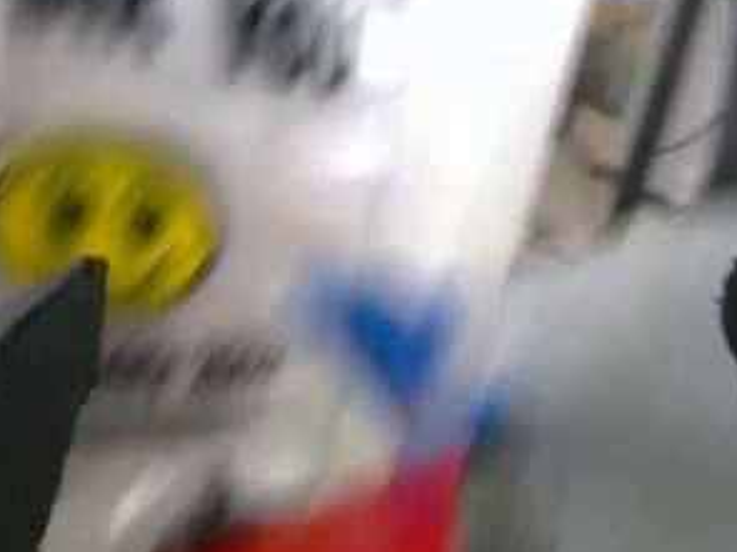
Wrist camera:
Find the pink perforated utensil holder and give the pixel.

no pink perforated utensil holder in view

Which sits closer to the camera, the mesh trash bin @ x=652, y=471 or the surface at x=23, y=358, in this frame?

not visible

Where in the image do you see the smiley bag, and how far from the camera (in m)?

x=138, y=188, 0.385 m

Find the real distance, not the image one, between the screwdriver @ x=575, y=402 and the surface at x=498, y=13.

not visible

